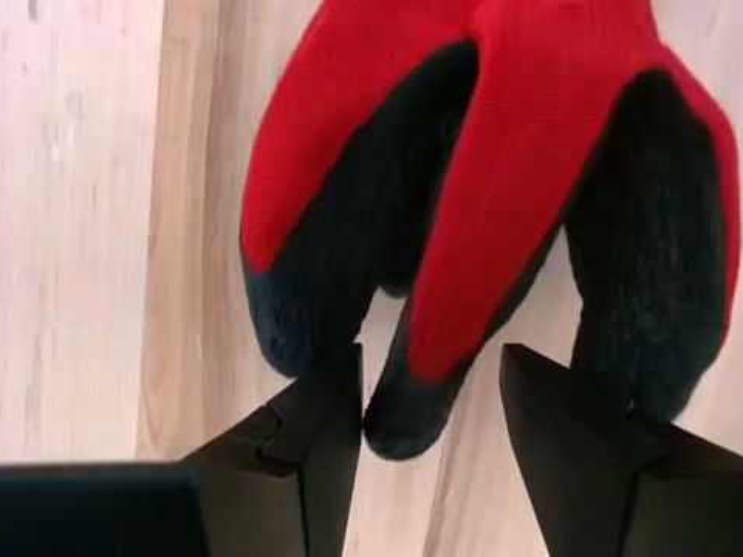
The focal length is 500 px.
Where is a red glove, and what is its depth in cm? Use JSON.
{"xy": [510, 170], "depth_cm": 7.8}
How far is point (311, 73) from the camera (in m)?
0.09
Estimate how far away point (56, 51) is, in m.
0.12
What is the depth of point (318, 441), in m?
0.07
